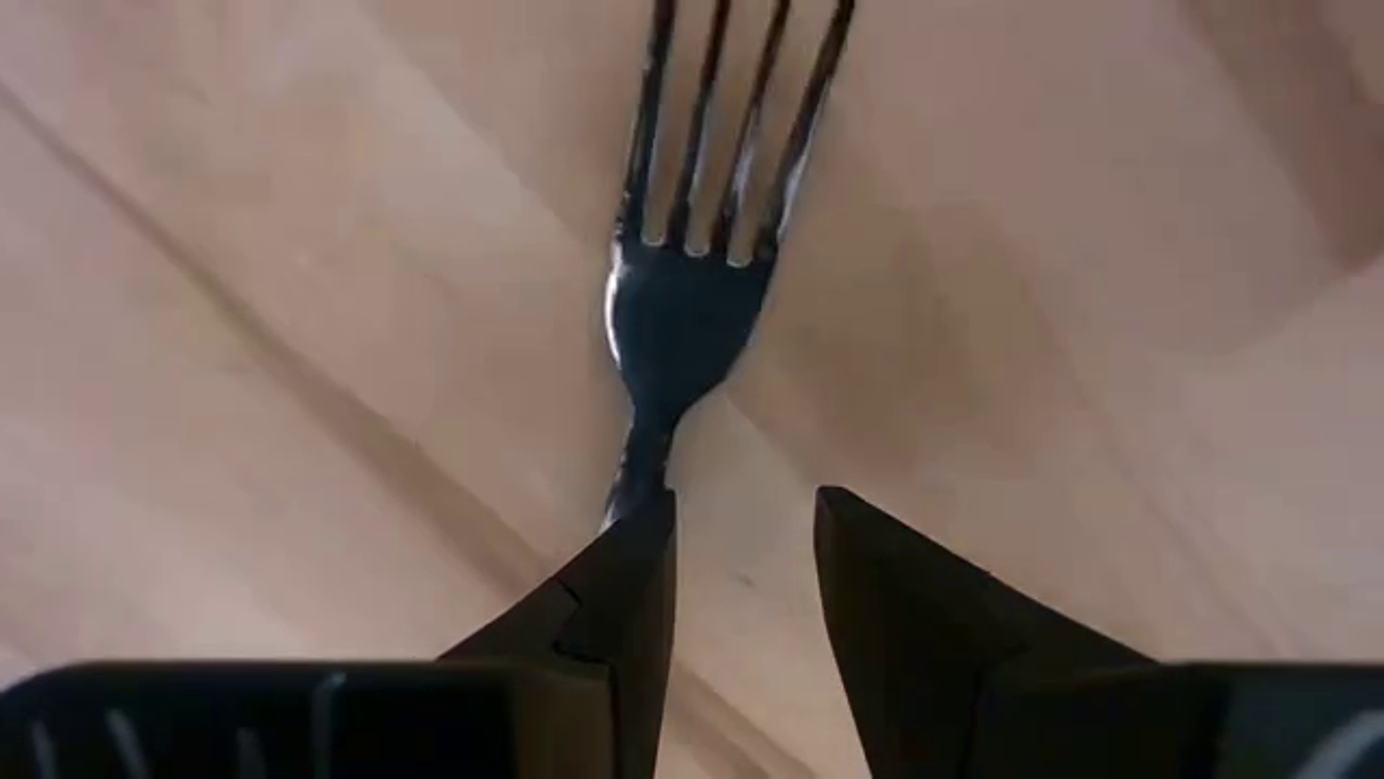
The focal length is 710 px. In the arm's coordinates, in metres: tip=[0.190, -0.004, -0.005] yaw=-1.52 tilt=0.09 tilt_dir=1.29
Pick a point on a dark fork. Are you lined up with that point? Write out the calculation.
Dark fork: at (684, 295)
Going straight down, the gripper lands at: (752, 488)
Offset right in the image ≈ -0.011 m
Offset up in the image ≈ 0.033 m
Image right, in the arm's axes = (cos(yaw), sin(yaw)) = (cos(-1.52), sin(-1.52)) = (0.051, -0.999)
Image up, in the arm's axes = (-sin(yaw), cos(yaw)) = (0.999, 0.051)
Move = offset right × image right + offset up × image up = -0.011 × (0.051, -0.999) + 0.033 × (0.999, 0.051) = (0.032, 0.013) m
Goal = tip + move = (0.190, -0.004) + (0.032, 0.013) = (0.222, 0.009) m
Length of the move = √(0.032² + 0.013²) = 0.035 m
Lined up (within 0.02 m)? 0.035 ≥ 0.02, so no
